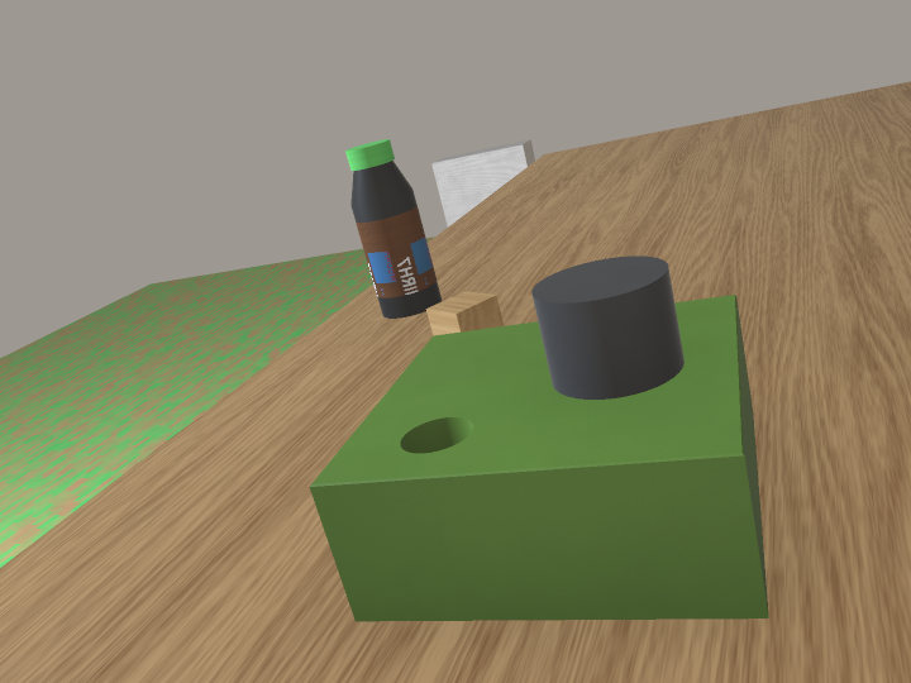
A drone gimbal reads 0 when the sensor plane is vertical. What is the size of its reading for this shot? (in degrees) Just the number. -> 18
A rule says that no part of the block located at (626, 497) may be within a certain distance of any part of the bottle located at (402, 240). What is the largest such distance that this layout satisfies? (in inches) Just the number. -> 8.2
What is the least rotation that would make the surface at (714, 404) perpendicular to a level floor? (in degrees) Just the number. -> 90
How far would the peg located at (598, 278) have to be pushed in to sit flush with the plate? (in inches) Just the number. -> 1.2
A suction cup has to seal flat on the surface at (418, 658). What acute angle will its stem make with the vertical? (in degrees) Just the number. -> 0
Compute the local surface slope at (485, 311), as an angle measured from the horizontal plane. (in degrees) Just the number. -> 90
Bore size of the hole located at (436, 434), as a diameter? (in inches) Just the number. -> 0.9
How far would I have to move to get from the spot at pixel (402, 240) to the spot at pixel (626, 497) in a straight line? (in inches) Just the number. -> 14.0
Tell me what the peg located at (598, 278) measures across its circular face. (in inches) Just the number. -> 1.7
